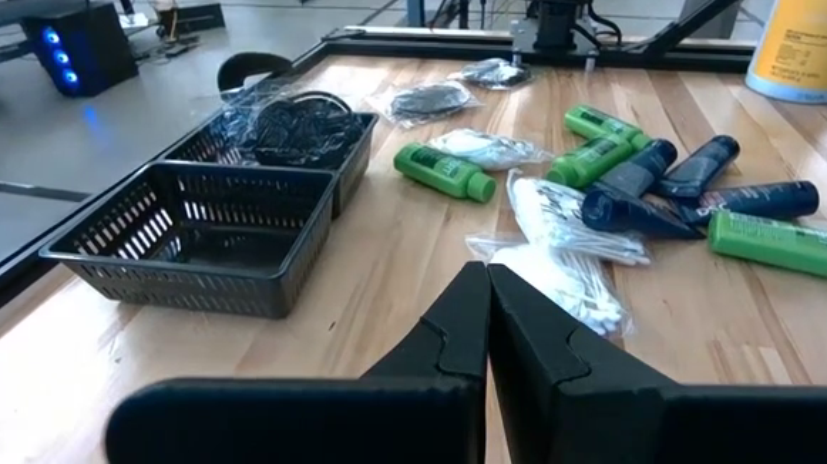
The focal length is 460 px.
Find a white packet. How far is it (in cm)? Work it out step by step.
Position in the image: (493, 151)
Opposite edges: (431, 140), (538, 162)
Apparent size = sqrt((538 - 431)**2 + (162 - 140)**2) = 109 px
True size ~ 11.3 cm
Depth = focal length * true size / apparent size = 460 * 11.3 / 109 = 47.7 cm
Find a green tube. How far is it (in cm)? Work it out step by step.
Position in the image: (756, 238)
Opposite edges: (790, 268), (798, 226)
Apparent size = sqrt((798 - 790)**2 + (268 - 226)**2) = 43 px
True size ~ 3.2 cm
Depth = focal length * true size / apparent size = 460 * 3.2 / 43 = 34.2 cm
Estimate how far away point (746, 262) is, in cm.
34.3
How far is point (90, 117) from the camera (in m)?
3.010
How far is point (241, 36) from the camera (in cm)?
438.7
